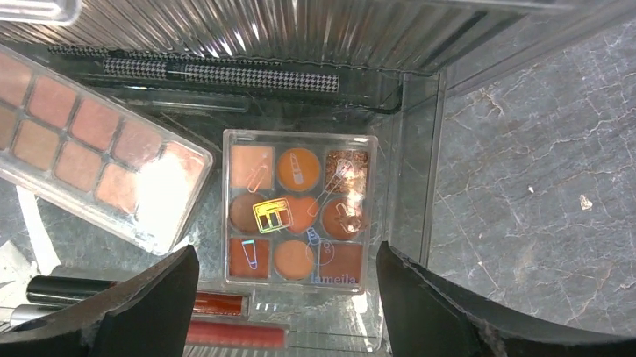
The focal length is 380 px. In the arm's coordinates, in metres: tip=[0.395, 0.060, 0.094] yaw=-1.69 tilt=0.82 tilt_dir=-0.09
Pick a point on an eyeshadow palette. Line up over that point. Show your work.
Eyeshadow palette: at (10, 116)
Going straight down, the gripper lands at: (289, 245)
Gap right in the picture ≈ -0.124 m
Gap up in the picture ≈ 0.058 m
Picture right, in the arm's axes = (cos(yaw), sin(yaw)) = (cos(-1.69), sin(-1.69)) = (-0.119, -0.993)
Picture up, in the arm's axes = (-sin(yaw), cos(yaw)) = (0.993, -0.119)
Move = gap right · picture right + gap up · picture up = -0.124 · (-0.119, -0.993) + 0.058 · (0.993, -0.119) = (0.072, 0.116) m
Goal = tip + move = (0.395, 0.060) + (0.072, 0.116) = (0.467, 0.176) m
Distance to move = √(0.072² + 0.116²) = 0.137 m
Lined up before moving (within 0.02 m)? 0.137 ≥ 0.02, so no
